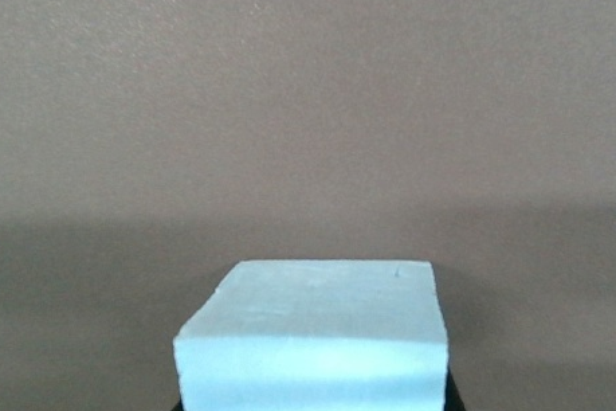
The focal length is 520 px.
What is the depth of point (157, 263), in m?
0.172
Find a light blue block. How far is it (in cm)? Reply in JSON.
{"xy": [313, 363], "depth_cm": 11.6}
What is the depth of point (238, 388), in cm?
11.8
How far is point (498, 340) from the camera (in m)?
0.172
